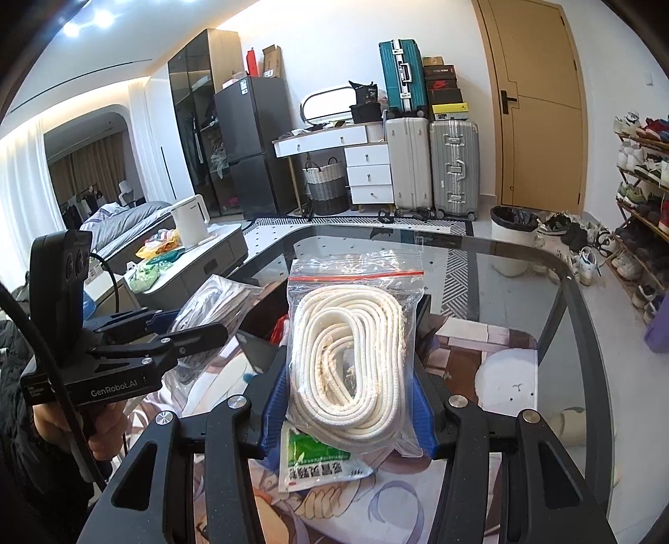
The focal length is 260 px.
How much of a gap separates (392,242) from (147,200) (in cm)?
394.7

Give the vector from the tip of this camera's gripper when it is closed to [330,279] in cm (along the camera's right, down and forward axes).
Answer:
(-1.0, -4.2, 1.5)

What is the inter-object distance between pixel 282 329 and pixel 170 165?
3512mm

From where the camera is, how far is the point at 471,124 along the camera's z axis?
130.0 cm

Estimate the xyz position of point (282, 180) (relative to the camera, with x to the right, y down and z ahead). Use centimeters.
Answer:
(-61.0, -102.2, 221.7)

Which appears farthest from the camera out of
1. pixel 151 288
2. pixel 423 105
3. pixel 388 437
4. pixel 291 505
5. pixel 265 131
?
pixel 265 131

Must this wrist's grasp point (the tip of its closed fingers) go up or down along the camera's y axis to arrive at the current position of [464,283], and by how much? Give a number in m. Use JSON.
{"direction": "up", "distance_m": 0.049}

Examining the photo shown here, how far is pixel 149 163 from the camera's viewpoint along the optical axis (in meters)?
2.420

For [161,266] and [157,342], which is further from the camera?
[161,266]

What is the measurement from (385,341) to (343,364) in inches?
0.85

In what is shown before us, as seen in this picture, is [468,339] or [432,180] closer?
[468,339]

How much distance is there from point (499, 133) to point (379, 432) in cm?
240.0

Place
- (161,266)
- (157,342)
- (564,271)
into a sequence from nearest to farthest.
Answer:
(157,342) → (564,271) → (161,266)

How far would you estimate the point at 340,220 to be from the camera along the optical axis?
2.010 m

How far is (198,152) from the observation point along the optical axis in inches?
89.64

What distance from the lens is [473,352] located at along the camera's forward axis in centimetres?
26.9

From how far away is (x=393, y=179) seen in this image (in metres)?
1.774

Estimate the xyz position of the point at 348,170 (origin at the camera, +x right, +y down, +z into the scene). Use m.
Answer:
(0.010, -0.935, 1.870)

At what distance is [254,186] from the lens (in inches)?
87.80

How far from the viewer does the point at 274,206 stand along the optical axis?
2285mm

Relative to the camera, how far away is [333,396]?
10.1 centimetres

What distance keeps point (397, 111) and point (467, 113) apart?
1.663 feet

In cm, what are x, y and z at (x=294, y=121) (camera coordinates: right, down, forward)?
(-52.4, -166.7, 212.5)

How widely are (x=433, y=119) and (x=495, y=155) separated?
2.327 ft

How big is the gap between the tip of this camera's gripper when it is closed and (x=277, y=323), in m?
0.190

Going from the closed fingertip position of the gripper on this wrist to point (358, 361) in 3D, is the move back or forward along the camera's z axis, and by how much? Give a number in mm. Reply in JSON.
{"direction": "back", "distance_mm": 25}

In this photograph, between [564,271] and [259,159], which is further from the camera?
[259,159]
